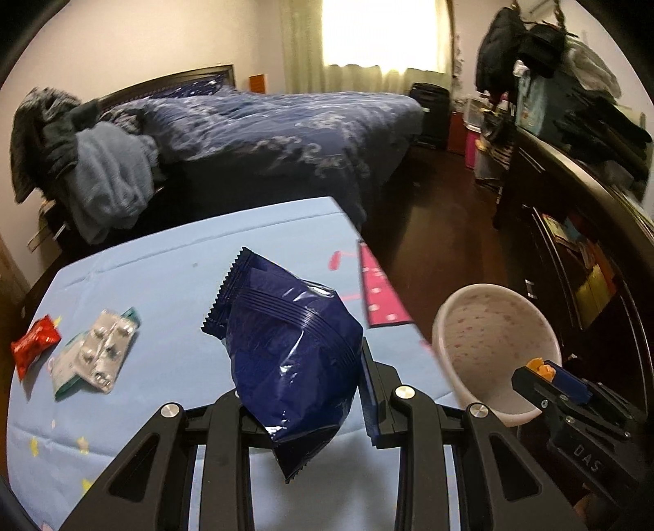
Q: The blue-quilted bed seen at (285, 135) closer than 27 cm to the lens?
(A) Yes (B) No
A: (B) No
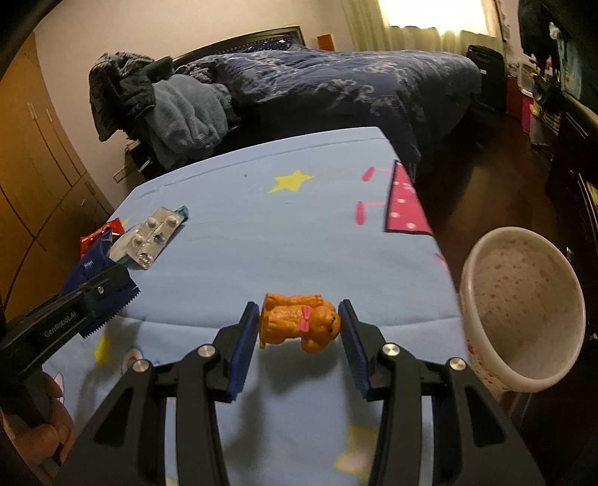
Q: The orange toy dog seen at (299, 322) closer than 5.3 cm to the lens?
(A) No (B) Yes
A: (A) No
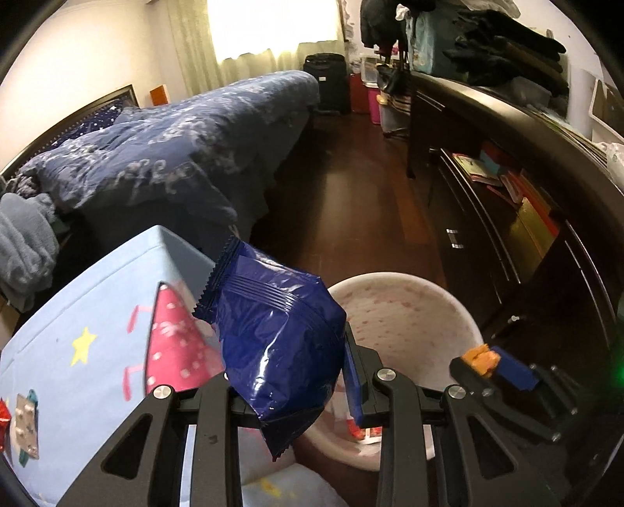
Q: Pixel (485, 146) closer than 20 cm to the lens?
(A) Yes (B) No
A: (B) No
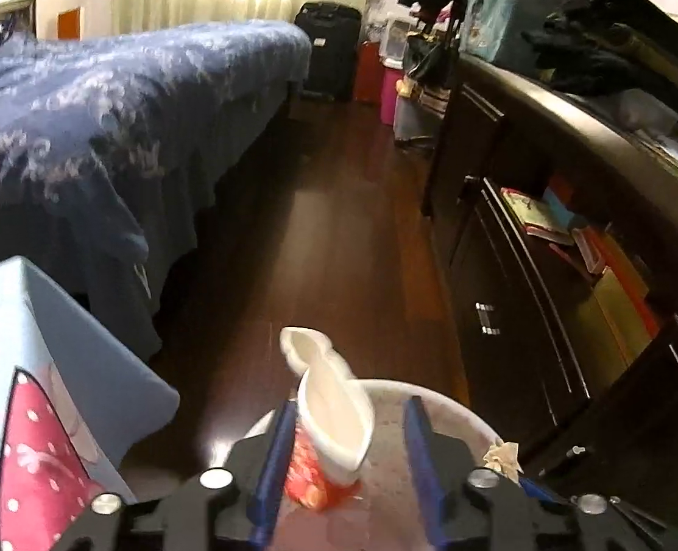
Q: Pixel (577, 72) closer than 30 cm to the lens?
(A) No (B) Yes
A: (A) No
